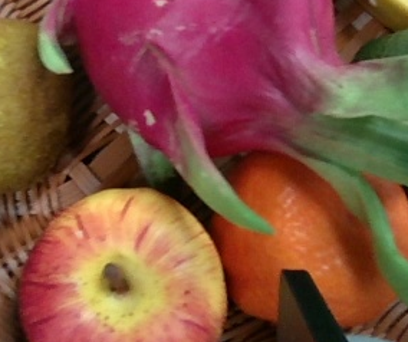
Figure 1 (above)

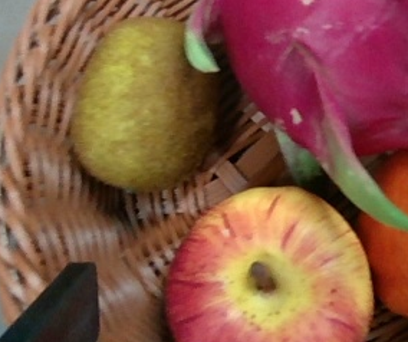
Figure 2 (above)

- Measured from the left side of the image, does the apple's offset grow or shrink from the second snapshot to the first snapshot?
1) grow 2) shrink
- 2) shrink
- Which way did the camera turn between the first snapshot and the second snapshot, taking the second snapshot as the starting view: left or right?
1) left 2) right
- 2) right
